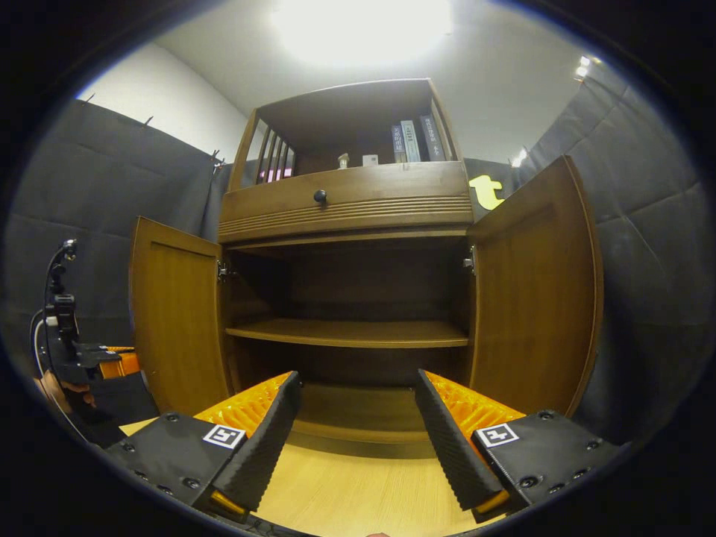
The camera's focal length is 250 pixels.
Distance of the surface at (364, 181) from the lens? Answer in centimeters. Its depth is about 44.8 cm.
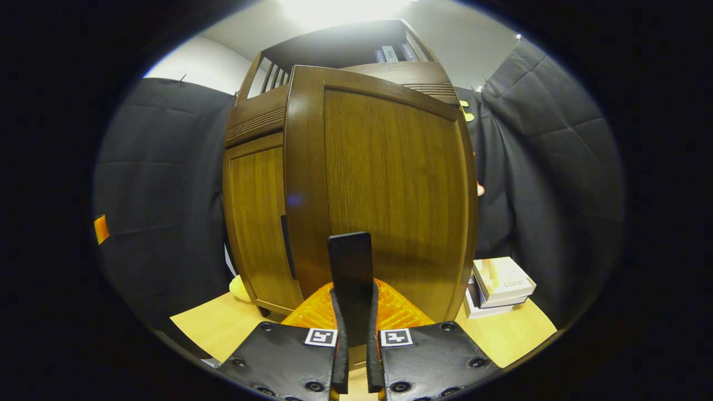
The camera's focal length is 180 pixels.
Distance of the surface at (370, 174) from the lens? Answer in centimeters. Its depth is about 16.7 cm.
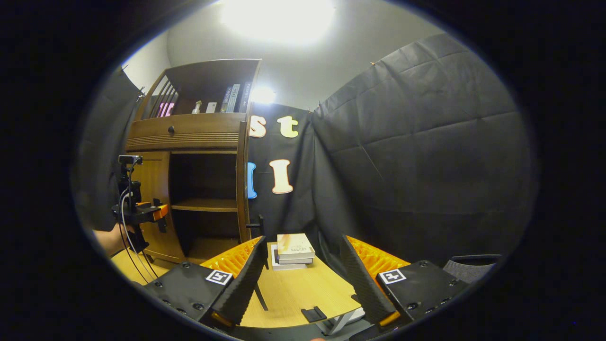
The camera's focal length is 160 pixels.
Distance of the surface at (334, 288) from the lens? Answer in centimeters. Its depth is about 44.5 cm.
